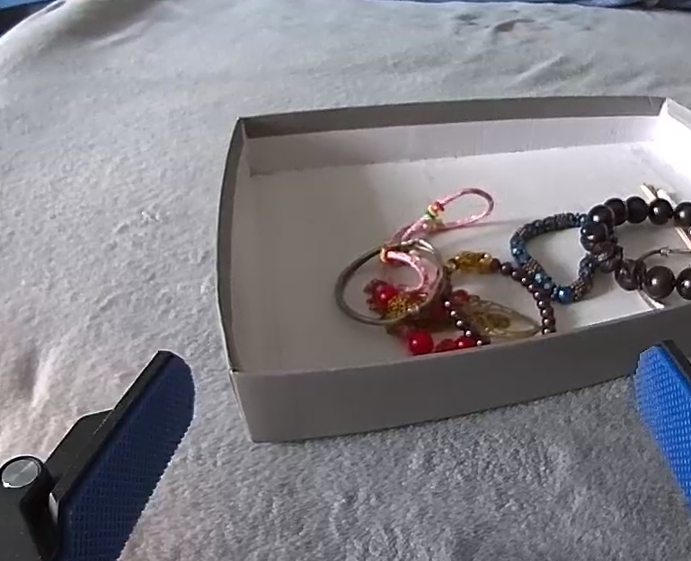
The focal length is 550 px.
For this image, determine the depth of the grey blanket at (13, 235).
around 26.8 centimeters
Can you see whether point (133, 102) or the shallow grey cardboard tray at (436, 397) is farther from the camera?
point (133, 102)
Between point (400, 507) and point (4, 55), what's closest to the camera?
point (400, 507)
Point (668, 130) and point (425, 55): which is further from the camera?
point (425, 55)
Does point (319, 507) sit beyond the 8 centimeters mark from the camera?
yes
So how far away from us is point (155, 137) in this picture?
around 36.6 centimeters
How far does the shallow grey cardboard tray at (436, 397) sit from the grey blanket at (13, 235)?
around 24.1 centimeters
